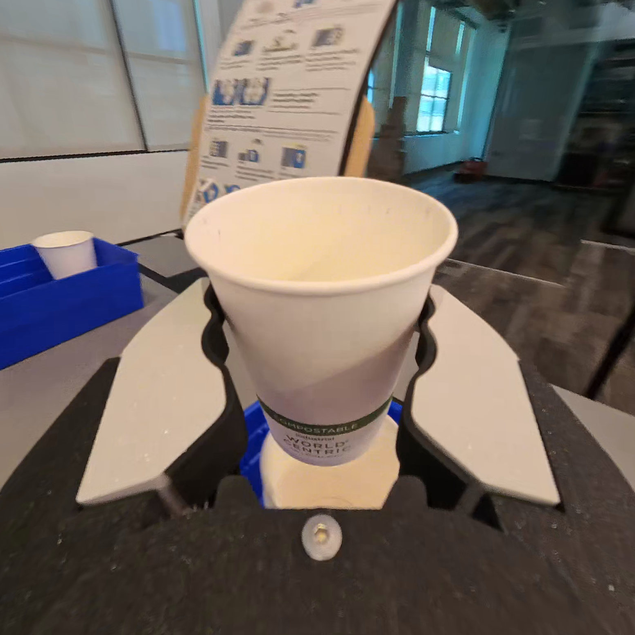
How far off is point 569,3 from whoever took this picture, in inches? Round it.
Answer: 171 inches
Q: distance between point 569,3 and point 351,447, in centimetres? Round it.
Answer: 701 centimetres
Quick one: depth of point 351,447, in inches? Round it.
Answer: 6 inches
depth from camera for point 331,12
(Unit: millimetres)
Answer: 397 millimetres
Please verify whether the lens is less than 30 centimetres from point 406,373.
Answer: no
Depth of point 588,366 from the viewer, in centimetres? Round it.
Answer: 156 centimetres
